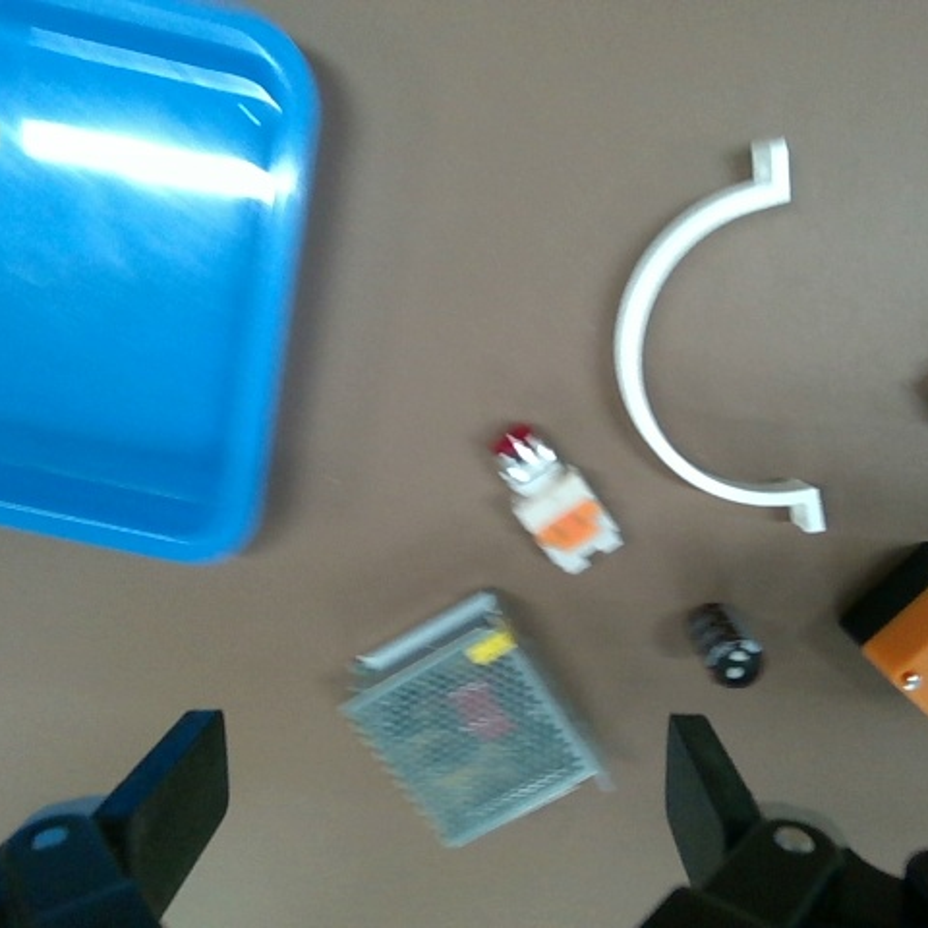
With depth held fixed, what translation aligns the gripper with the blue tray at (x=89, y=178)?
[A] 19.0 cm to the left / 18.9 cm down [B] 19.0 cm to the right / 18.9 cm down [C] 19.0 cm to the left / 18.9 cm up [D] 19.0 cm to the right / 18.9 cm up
C
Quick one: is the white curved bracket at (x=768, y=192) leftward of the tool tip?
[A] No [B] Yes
A
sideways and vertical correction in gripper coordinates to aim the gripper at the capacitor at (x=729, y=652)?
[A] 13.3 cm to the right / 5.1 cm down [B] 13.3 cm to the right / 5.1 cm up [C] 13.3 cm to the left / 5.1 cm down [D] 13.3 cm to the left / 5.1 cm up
A
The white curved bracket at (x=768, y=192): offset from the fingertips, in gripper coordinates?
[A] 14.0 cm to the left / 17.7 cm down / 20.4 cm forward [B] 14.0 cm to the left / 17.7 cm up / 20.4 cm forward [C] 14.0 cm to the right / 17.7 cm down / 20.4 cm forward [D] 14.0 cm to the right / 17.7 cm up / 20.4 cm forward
D
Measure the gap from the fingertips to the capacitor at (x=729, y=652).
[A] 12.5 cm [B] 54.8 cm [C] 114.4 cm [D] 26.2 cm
D
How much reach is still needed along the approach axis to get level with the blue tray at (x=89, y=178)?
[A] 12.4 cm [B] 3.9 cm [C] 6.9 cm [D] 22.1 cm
D
